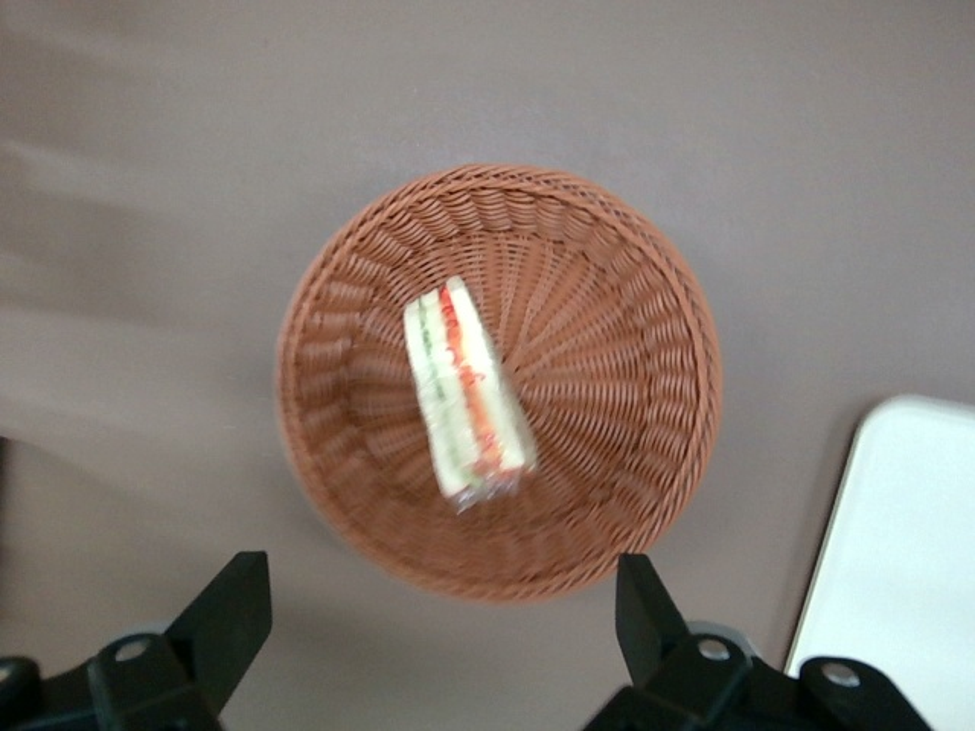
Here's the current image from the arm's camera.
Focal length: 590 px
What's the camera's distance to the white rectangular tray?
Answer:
452 mm.
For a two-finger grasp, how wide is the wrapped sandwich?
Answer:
52 mm.
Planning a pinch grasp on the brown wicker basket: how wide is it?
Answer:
286 mm.
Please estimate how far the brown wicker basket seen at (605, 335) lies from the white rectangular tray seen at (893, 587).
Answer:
300 mm.
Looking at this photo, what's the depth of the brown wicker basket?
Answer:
419 mm.
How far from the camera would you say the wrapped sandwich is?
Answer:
324 mm.
